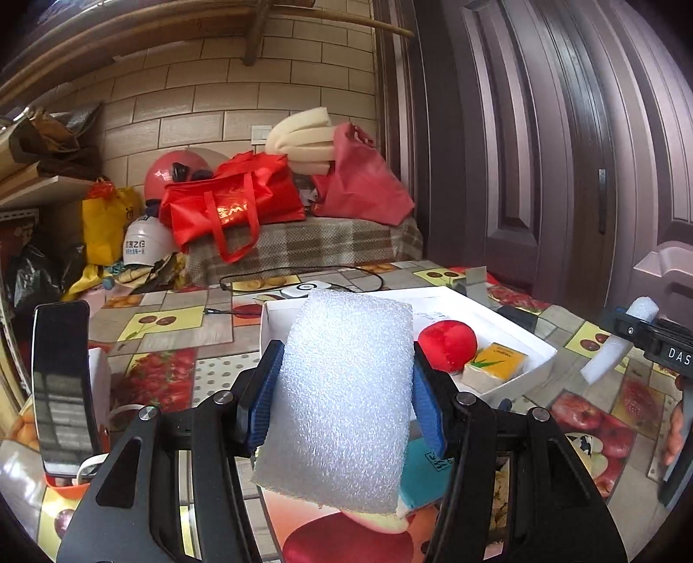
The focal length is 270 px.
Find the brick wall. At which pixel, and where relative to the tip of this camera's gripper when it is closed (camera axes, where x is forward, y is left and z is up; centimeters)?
[194,99], offset (62.1, 59.3, 76.9)

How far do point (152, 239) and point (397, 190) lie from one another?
767mm

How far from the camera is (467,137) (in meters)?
0.815

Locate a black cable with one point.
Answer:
(291, 283)

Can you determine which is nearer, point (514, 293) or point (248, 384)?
point (248, 384)

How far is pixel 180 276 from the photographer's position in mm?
676

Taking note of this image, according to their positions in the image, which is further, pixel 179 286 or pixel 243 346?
pixel 179 286

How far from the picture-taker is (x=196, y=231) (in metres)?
0.609

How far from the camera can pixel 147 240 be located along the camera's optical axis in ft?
2.107

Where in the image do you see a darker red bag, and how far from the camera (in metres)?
(361, 181), 0.754 metres

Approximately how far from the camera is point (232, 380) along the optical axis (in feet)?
0.863

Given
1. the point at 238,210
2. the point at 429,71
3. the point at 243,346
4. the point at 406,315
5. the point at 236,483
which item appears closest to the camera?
the point at 236,483

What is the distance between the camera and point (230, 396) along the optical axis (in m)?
0.071

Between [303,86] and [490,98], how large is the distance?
0.753 meters

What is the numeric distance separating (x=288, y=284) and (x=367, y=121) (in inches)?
35.82

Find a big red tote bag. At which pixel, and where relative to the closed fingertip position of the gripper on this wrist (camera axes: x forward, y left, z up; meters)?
[233, 208], offset (0.502, 0.284, 0.229)

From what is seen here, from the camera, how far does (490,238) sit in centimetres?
82.1

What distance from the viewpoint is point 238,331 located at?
0.375 m

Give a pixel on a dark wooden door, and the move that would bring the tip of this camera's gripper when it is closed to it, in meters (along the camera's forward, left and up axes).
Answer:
(541, 151), offset (0.423, -0.584, 0.425)

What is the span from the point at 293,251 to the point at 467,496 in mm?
736

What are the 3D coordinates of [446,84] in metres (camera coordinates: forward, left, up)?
(0.750, -0.392, 0.755)

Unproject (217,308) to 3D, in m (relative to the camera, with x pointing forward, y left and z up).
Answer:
(0.455, 0.234, -0.045)

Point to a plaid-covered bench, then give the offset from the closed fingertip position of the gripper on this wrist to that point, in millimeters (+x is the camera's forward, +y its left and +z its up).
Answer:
[312, 247], offset (627, 88, 138)
